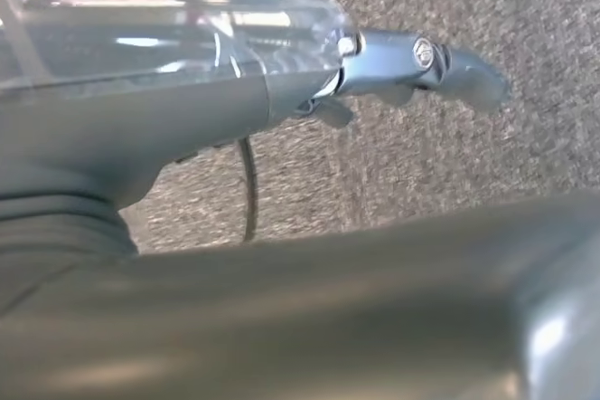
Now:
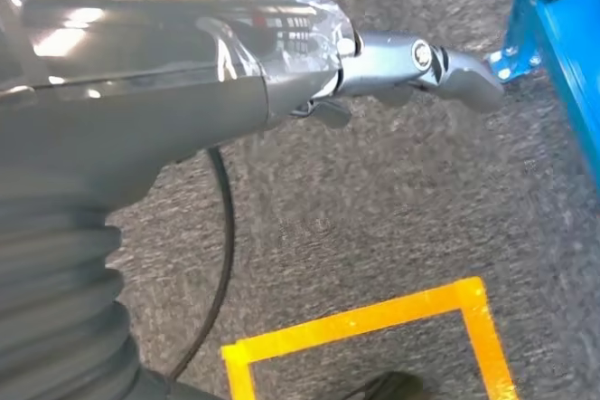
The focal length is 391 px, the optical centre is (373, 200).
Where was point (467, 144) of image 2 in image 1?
[597, 163]
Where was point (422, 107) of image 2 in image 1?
[545, 112]
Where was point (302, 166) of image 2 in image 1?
[398, 168]
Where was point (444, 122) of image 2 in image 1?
[570, 133]
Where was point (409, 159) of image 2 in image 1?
[522, 174]
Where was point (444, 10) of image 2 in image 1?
out of view
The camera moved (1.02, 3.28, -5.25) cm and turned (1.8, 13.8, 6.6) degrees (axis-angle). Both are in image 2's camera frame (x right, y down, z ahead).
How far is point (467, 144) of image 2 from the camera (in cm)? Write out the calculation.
Same point in image 1: (597, 163)
Lens distortion: small
Corrected for the turn = (597, 163) rotated by (-1.8, -13.8, -6.6) degrees = (481, 160)
Parallax in y = 160 - 144 = 16 px
Pixels from centre = 160 - 200 = -40 px
Depth = (focal length · move down - pixels from centre · move ahead) / parallax = (391 · 3.28 - (-40) · (-5.25)) / 16 = (1282.48 - 210) / 16 = 1072.48 / 16 = 67.0 cm
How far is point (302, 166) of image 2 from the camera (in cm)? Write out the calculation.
Same point in image 1: (398, 168)
Lens distortion: small
Corrected for the turn = (398, 168) rotated by (-1.8, -13.8, -6.6) degrees = (300, 183)
Parallax in y = 183 - 166 = 17 px
Pixels from centre = 183 - 200 = -17 px
Depth = (focal length · move down - pixels from centre · move ahead) / parallax = (391 · 3.28 - (-17) · (-5.25)) / 17 = (1282.48 - 89.25) / 17 = 1193.23 / 17 = 70.2 cm
